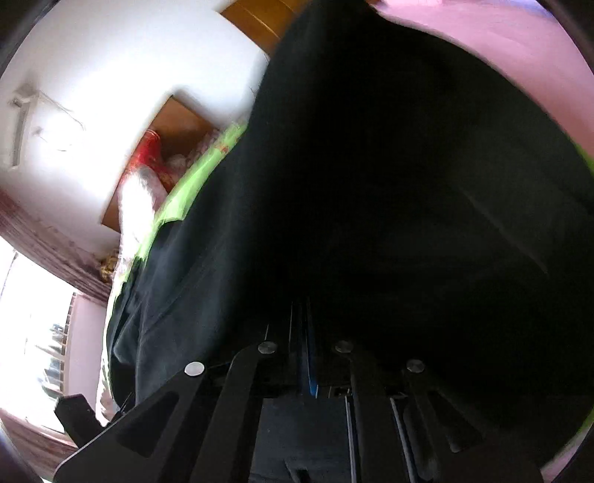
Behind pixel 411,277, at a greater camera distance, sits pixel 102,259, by 1.69 m.
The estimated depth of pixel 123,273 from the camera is 1.23 m.
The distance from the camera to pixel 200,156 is 1.31 m.
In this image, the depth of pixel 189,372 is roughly 0.06 m.
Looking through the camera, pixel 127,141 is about 1.23 m away.
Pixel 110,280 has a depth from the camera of 1.63 m.
